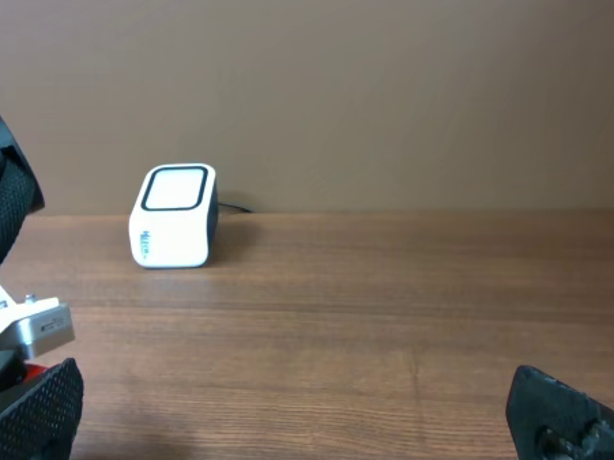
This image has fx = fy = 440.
[request] Straight-line distance, point (398, 347) to point (143, 155)? [centimeters] Answer in JSON.
[reply] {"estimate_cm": 43.6}
[request] Point (243, 112) and point (87, 325): which one is nearer to the camera? Answer in JSON.
[reply] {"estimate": "point (87, 325)"}
[request] please estimate depth for point (398, 347)
[centimeters] Answer in JSON.
[reply] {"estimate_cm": 37.6}
[request] distance camera point (143, 155)
[centimeters] Answer in JSON.
[reply] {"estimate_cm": 61.1}
